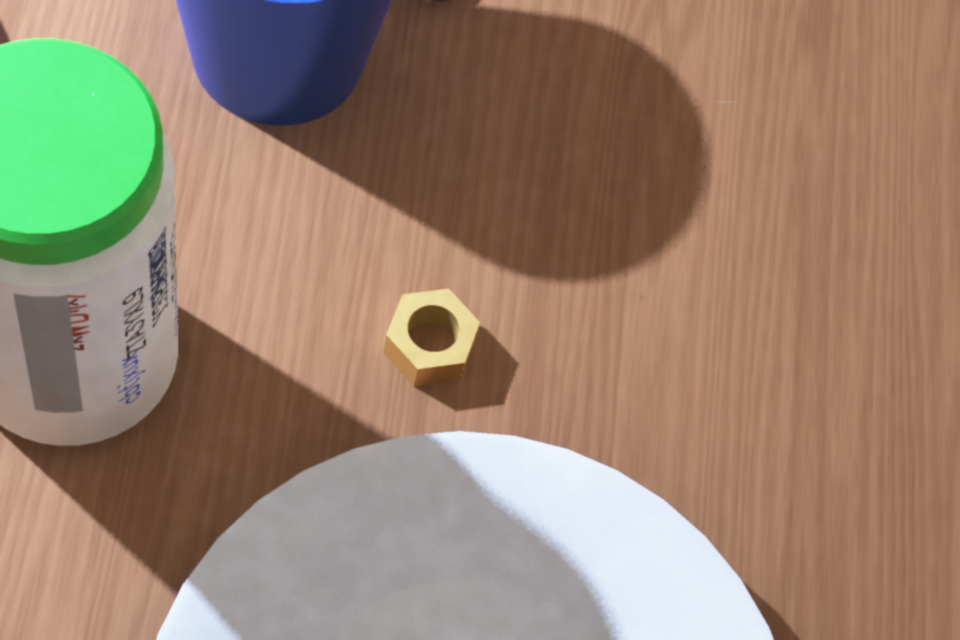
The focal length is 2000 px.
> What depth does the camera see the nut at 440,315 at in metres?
0.627 m
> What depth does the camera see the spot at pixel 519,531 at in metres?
0.595 m
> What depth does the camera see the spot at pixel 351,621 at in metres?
0.583 m
